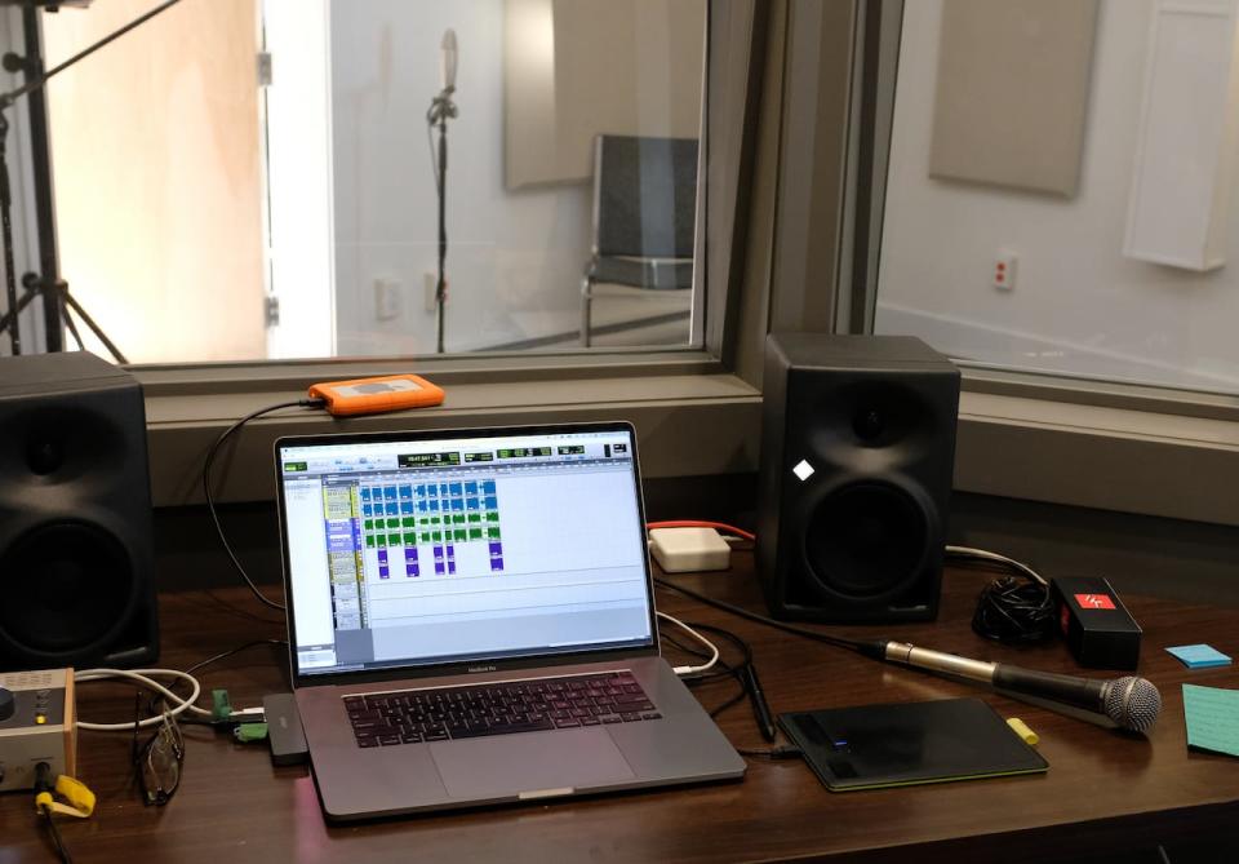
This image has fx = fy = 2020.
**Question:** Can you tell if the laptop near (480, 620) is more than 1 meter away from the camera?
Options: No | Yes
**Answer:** Yes

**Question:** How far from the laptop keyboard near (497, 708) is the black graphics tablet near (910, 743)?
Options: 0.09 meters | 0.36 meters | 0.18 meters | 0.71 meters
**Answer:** 0.36 meters

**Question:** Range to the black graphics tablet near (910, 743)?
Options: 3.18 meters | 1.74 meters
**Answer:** 1.74 meters

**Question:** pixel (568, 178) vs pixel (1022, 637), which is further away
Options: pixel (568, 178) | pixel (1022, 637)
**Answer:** pixel (568, 178)

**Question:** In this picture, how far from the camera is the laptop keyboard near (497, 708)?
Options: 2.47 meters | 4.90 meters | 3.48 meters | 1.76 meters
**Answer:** 1.76 meters

